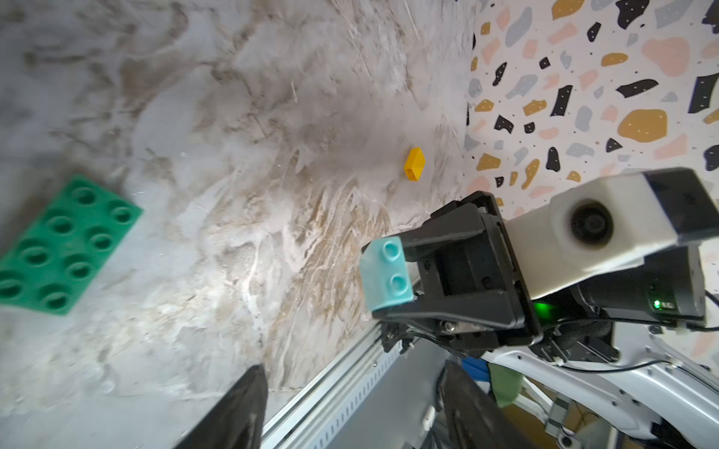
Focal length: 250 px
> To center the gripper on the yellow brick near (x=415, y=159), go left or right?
right
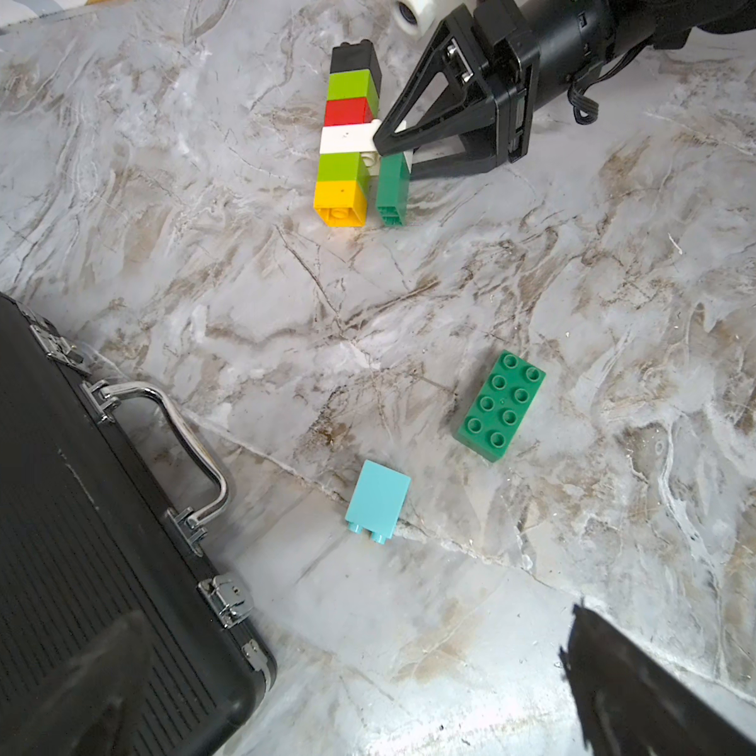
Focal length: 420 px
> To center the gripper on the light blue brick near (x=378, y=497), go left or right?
right
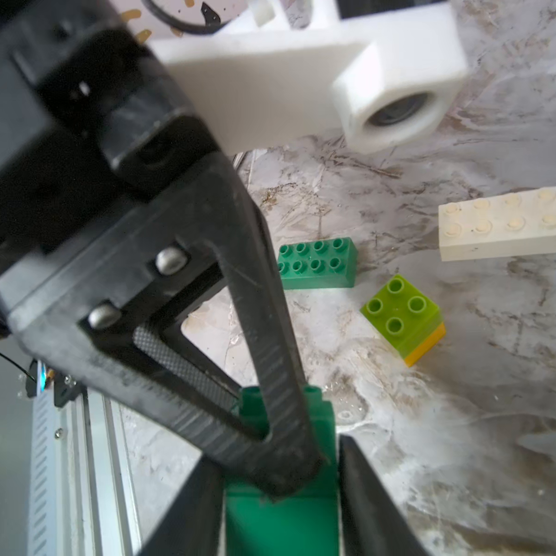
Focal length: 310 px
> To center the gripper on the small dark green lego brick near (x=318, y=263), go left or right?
right
